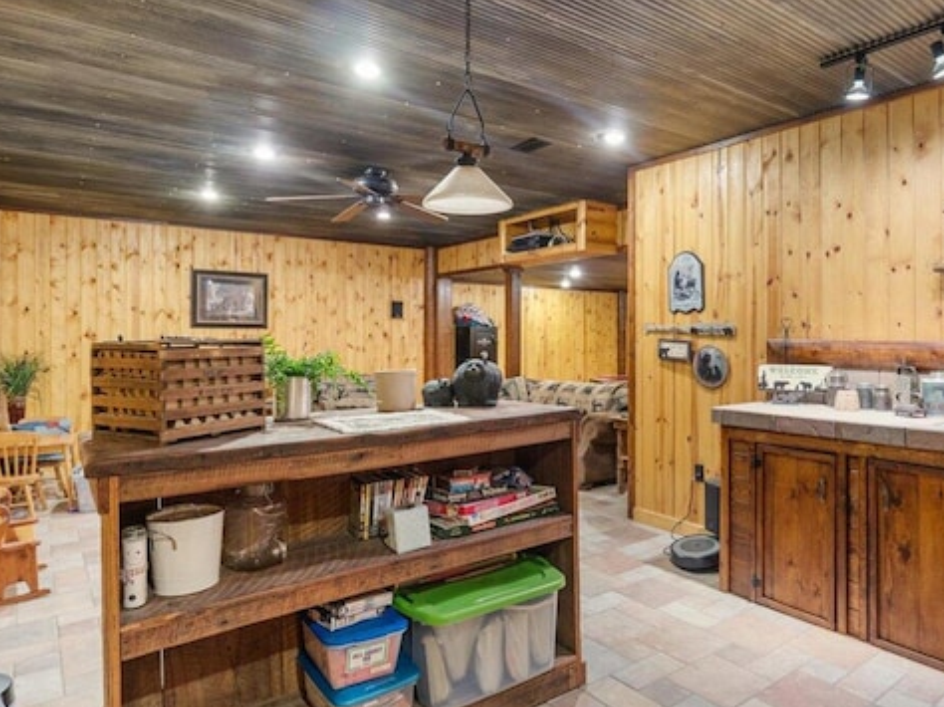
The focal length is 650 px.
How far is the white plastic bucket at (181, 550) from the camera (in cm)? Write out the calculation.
Edge pixels: (184, 503), (184, 596)
Actual size ≈ 23.8 cm
Apparent size = 596 - 503 = 93 px
Depth = focal length * actual size / apparent size = 650 * 23.8 / 93 = 166.3 cm
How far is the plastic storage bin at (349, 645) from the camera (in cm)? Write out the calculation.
Edge pixels: (301, 627), (408, 627)
Actual size ≈ 31.9 cm
Apparent size = 408 - 301 = 107 px
Depth = focal length * actual size / apparent size = 650 * 31.9 / 107 = 193.8 cm
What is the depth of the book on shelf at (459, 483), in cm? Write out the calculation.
Edge pixels: (429, 488), (490, 483)
Actual size ≈ 21.0 cm
Apparent size = sqrt((490 - 429)^2 + (488 - 483)^2) = 61 px
Depth = focal length * actual size / apparent size = 650 * 21.0 / 61 = 223.8 cm
